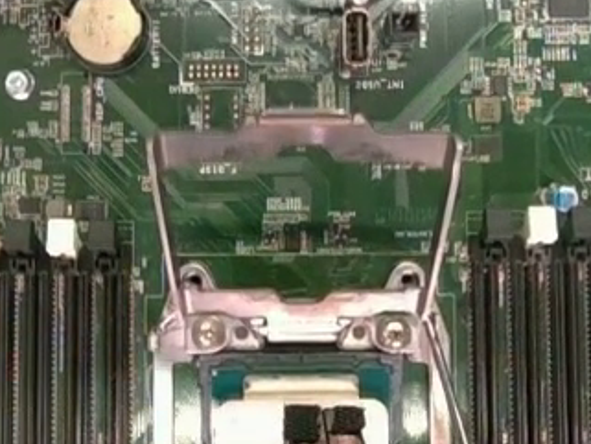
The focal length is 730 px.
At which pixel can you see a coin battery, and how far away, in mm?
(104, 30), 183 mm

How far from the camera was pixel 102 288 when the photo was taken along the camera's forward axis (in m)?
0.189

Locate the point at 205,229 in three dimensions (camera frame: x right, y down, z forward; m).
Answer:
(-0.024, 0.002, 0.191)

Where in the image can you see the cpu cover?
(304, 140)

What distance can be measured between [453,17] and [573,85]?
3.6 cm

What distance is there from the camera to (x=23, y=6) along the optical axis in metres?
0.190

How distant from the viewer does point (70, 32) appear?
18.5 centimetres

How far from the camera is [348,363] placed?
187 mm

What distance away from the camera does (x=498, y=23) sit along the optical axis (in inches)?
7.51

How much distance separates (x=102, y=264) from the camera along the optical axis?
0.602 ft

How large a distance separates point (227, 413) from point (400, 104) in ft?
0.294

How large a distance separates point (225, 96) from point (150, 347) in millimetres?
67

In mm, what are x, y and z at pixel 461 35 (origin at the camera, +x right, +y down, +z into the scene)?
(44, -49, 191)

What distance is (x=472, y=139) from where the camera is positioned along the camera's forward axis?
191 millimetres

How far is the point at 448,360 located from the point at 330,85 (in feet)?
0.252

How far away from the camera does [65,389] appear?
0.624 ft
